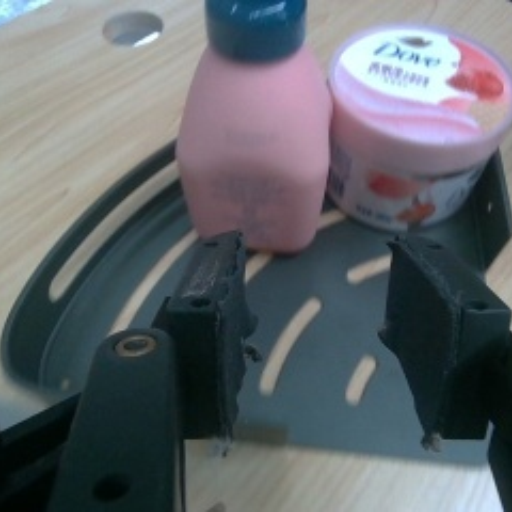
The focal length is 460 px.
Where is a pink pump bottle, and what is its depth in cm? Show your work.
Position in the image: (257, 109)
Edges: (183, 121), (328, 128)
Size in the image = √((328 - 183)² + (128 - 121)²) = 145 px
Real size ≈ 6.2 cm
Depth = focal length · real size / size in the image = 460 · 6.2 / 145 = 19.7 cm
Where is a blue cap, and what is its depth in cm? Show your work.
Position in the image: (254, 26)
Edges: (208, 30), (304, 30)
Size in the image = 304 - 208 = 96 px
Real size ≈ 3.6 cm
Depth = focal length · real size / size in the image = 460 · 3.6 / 96 = 17.2 cm
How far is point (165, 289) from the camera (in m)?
0.248
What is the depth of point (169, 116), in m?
0.321
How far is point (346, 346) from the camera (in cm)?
23.1
